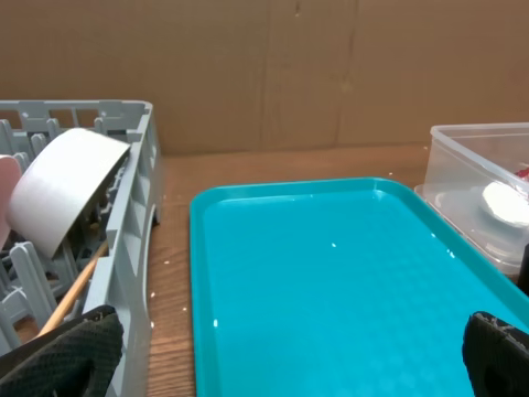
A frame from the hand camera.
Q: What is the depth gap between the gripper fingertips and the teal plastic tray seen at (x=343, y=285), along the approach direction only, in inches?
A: About 8.2 inches
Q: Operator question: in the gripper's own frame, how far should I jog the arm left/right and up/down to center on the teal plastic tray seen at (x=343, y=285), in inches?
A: 1.9 inches to the right and 6.2 inches down
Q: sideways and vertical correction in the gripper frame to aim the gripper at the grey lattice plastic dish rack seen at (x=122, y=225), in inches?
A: 4.7 inches to the left and 2.1 inches down
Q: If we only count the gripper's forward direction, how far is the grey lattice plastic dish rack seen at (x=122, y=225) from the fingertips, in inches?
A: About 5.7 inches
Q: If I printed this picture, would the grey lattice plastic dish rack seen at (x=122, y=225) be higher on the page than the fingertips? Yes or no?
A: Yes
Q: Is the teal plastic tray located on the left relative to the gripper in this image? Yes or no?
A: No
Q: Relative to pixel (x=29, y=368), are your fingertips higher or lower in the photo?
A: Higher
